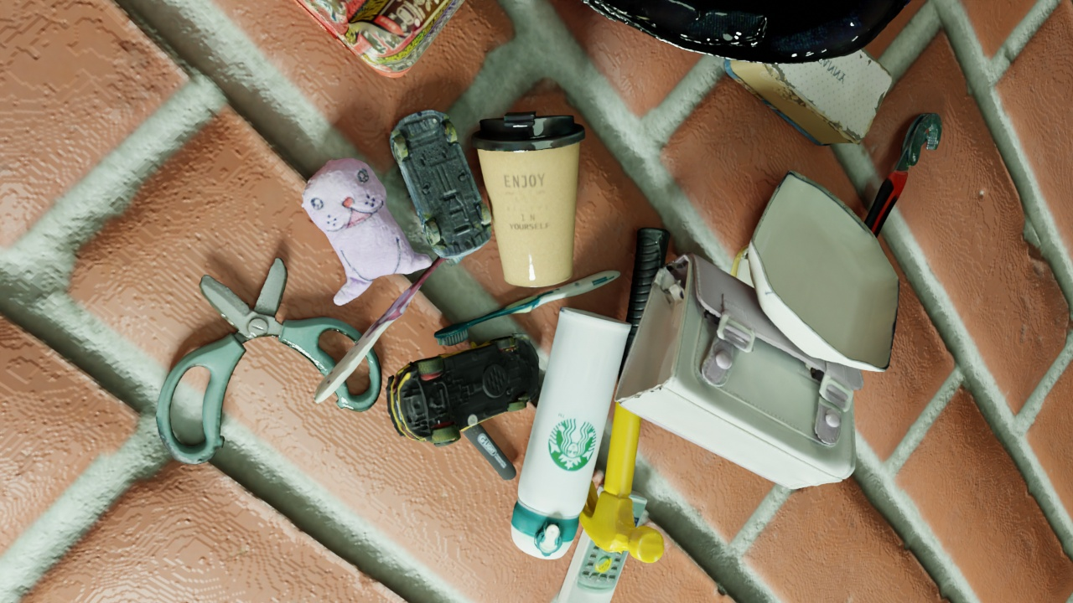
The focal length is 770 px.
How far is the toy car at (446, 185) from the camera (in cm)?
62.4
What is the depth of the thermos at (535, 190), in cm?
63.9
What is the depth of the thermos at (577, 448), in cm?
70.2
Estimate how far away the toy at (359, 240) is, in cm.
59.8
